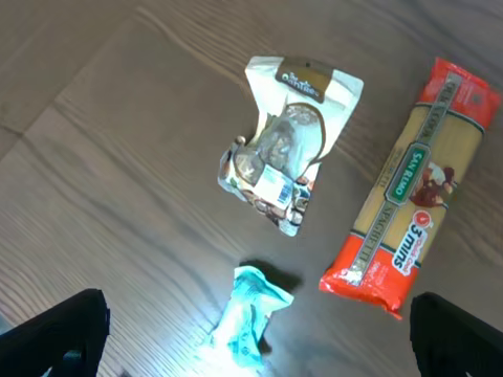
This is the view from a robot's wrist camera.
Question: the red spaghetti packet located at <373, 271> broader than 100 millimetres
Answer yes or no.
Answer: no

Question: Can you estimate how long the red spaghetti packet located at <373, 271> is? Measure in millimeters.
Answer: ~304 millimetres

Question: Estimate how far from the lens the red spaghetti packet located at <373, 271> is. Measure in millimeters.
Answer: ~381 millimetres

